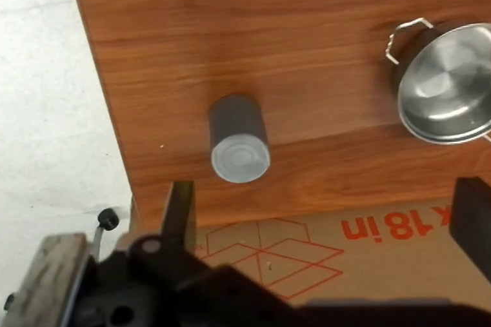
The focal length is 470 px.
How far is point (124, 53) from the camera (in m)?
0.368
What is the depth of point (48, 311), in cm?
9.1
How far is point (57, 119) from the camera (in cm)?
119.8
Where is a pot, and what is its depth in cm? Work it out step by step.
Location: (460, 83)
Edge pixels: (453, 145), (460, 24)
Span in the image = √((460 - 453)² + (145 - 24)²) = 121 px
Physical span ≈ 10.1 cm
Distance = focal length × physical span / span in the image = 470 × 10.1 / 121 = 39.2 cm
